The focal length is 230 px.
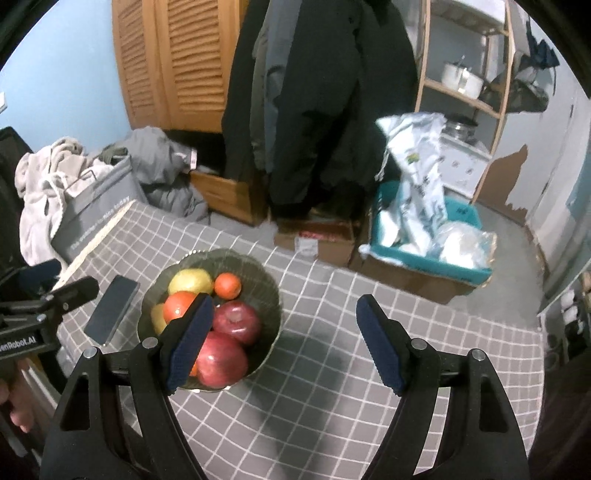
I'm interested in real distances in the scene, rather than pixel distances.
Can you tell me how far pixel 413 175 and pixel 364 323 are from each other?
1.484 ft

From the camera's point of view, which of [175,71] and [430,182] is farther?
[175,71]

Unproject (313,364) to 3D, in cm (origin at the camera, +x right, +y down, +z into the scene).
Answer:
(3.9, 17.9, 28.9)

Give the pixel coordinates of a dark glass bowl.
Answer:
(259, 273)

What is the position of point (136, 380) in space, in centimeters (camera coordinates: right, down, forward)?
(-4.7, 4.5, 5.0)

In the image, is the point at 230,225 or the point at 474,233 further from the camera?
the point at 230,225

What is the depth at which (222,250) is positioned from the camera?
418 millimetres

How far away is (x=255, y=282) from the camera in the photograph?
39.6 cm

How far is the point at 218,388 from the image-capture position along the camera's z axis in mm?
228

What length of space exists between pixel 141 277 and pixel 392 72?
75.3cm

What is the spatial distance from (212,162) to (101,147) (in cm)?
62.8

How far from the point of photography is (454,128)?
1.812 ft

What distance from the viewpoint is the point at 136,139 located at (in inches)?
26.75

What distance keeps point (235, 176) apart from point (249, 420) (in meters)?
0.63

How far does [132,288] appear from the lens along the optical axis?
38.2cm

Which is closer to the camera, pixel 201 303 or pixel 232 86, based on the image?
pixel 201 303

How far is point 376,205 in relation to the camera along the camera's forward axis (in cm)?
56.7

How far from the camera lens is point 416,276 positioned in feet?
1.62

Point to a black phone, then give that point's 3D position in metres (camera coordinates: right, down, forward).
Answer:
(112, 308), at (-0.347, 0.139, 0.341)
